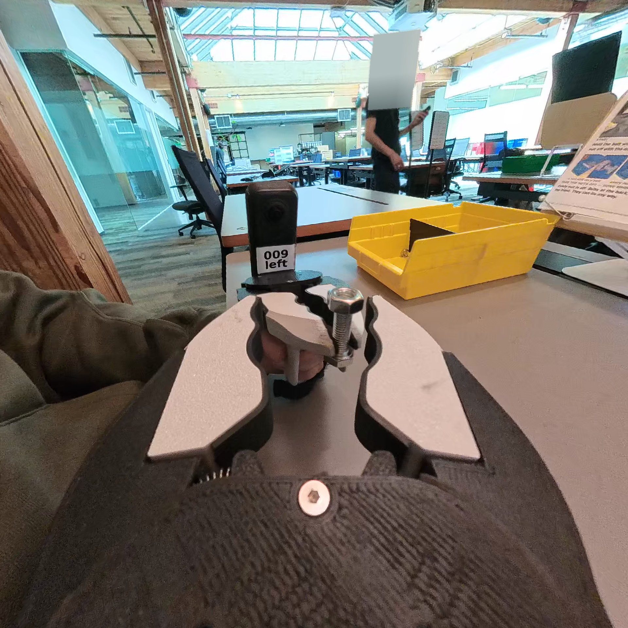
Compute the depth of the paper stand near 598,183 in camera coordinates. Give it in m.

0.397 m

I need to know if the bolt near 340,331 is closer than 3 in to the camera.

No

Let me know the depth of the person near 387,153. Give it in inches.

94.0 in

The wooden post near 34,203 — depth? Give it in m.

0.544 m

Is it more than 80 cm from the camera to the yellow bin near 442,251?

No

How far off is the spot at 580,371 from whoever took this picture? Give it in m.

0.280 m

